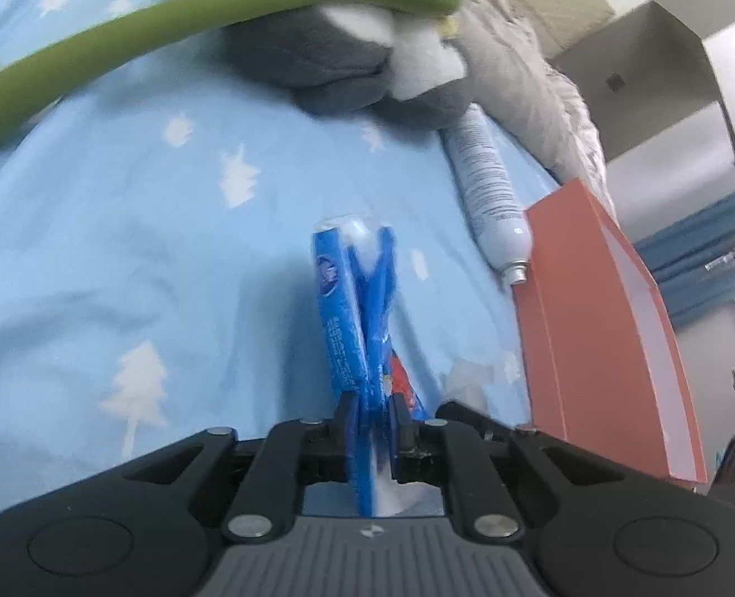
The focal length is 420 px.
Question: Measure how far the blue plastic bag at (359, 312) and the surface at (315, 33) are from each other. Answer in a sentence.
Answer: The straight-line distance between the blue plastic bag at (359, 312) and the surface at (315, 33) is 21.0 cm.

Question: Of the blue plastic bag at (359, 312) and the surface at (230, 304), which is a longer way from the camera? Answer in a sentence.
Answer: As for the blue plastic bag at (359, 312) and the surface at (230, 304), the farther away is the surface at (230, 304).

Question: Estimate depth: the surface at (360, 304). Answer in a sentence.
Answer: Measured from the camera, the surface at (360, 304) is 17.0 cm away.

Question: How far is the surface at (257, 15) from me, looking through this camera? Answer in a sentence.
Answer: The surface at (257, 15) is at a depth of 21.3 cm.

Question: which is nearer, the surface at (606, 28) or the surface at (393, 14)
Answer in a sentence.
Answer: Of the surface at (606, 28) and the surface at (393, 14), nearest the camera position is the surface at (393, 14).

